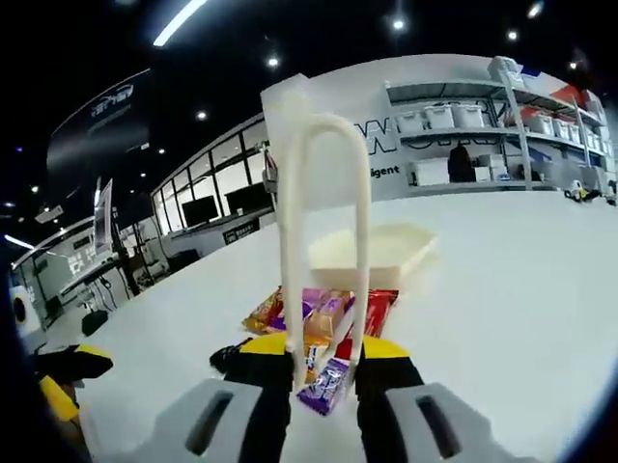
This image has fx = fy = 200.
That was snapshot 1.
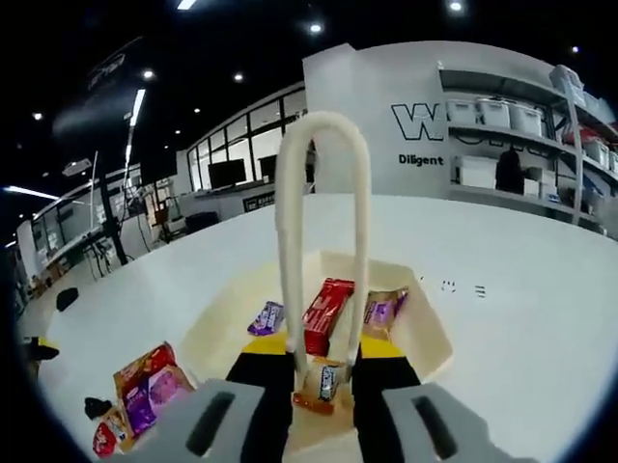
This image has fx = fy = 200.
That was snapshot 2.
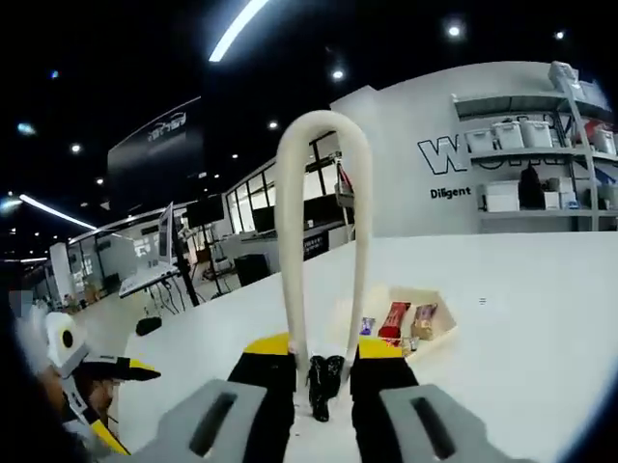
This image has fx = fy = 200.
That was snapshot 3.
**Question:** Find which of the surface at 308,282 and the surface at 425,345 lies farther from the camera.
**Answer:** The surface at 308,282

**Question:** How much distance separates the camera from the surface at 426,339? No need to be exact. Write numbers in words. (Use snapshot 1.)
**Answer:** Fourteen centimetres

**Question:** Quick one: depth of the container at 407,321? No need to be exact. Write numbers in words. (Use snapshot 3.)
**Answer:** Twenty-nine centimetres

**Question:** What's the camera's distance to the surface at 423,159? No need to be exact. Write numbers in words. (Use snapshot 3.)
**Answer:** Two hundred seven centimetres

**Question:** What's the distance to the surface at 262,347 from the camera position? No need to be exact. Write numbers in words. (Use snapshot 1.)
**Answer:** Eight centimetres

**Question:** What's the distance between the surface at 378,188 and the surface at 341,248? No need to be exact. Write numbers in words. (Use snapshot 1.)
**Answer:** Two hundred thirty centimetres

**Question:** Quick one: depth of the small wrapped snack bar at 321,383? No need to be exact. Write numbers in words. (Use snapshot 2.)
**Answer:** Ten centimetres

